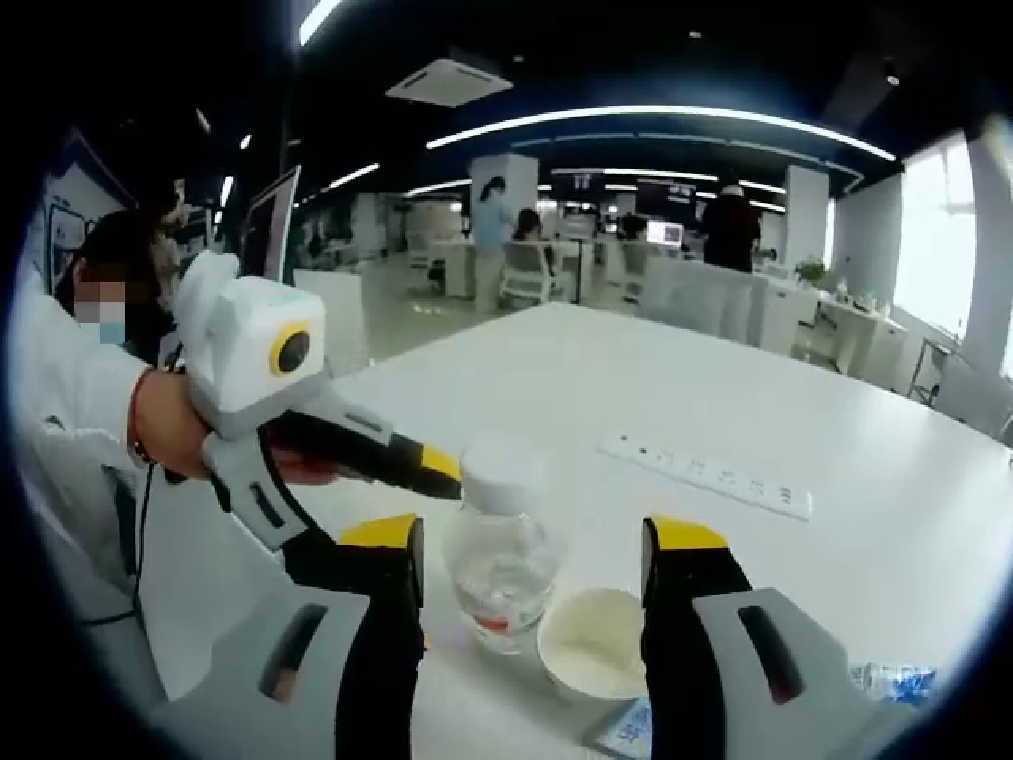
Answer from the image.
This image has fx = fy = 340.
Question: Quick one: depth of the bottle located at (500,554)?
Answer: roughly 12.2 cm

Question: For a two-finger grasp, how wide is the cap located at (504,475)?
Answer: roughly 3.0 cm

